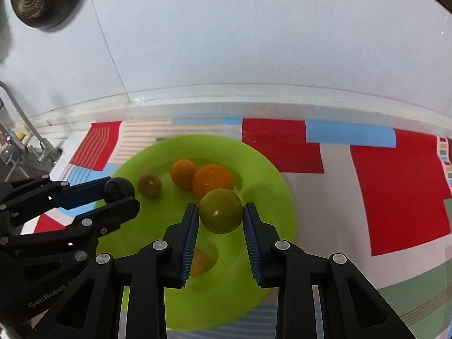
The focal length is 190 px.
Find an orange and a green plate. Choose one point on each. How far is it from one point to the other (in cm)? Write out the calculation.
Orange: pixel (209, 177), depth ≈ 17.6 cm
Green plate: pixel (214, 298), depth ≈ 12.6 cm
Difference in the image plane ≈ 9.6 cm
Depth difference = 17.6 - 12.6 = 5.0 cm
Straight-line distance = sqrt(difference in the image plane^2 + depth difference^2) = sqrt(9.6^2 + 5.0^2) = 10.8 cm
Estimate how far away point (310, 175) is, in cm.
20.7
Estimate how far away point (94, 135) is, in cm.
29.9
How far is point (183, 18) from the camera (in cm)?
18.2
